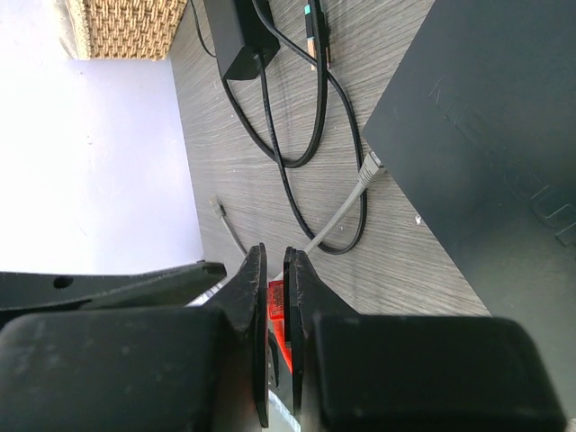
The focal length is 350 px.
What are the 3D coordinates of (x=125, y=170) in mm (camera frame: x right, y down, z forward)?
(-333, -92, 714)

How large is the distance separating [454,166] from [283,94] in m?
0.204

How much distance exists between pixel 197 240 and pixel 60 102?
0.378 meters

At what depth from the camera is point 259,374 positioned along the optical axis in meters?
0.082

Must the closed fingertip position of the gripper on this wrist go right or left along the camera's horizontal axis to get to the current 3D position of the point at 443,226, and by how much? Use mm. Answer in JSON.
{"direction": "right", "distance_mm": 75}

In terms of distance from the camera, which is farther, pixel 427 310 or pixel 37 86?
pixel 37 86

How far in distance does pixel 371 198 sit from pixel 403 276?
5.6 cm

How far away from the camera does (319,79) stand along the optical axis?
0.788 feet

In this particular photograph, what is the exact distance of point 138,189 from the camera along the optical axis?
2.394 feet

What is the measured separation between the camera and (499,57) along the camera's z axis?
127mm

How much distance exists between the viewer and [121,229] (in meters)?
0.727

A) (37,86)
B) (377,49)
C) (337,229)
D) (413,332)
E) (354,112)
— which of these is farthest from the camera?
(37,86)

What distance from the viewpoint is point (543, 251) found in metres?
0.128

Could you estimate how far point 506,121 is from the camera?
130mm

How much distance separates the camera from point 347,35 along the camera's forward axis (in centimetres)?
23.1

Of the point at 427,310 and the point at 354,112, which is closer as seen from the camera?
the point at 427,310

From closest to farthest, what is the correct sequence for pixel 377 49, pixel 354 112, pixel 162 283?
pixel 162 283
pixel 377 49
pixel 354 112

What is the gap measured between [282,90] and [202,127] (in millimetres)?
284

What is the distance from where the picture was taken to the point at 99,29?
0.541 m

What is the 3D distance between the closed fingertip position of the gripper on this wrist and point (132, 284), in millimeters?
83

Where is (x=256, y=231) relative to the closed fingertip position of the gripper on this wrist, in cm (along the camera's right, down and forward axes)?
(-3.8, 0.2, 29.6)

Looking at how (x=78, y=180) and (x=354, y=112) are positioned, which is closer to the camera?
(x=354, y=112)

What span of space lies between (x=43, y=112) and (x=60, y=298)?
2.019 feet

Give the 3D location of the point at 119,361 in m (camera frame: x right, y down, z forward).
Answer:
(-0.015, 0.013, 0.031)

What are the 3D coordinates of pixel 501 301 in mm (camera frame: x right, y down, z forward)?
(89, 36, 146)

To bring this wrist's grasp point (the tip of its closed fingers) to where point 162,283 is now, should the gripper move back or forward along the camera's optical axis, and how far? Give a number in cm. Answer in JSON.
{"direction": "forward", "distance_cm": 2.7}

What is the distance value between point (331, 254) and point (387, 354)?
0.869ft
